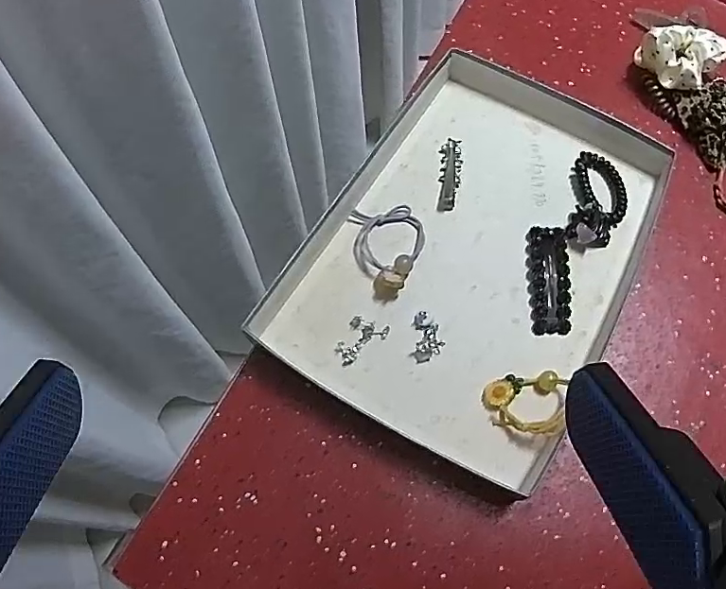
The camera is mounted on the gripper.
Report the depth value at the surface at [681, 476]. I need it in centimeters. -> It's roughly 8.0 centimeters from the lens.
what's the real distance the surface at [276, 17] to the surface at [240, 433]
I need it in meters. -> 0.387 meters or so.
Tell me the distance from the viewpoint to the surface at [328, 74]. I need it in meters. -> Looks like 0.693 meters.
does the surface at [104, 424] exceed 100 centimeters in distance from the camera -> no
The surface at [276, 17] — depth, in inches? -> Roughly 20.3 inches.
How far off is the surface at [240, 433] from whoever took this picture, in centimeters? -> Roughly 37.2 centimeters.
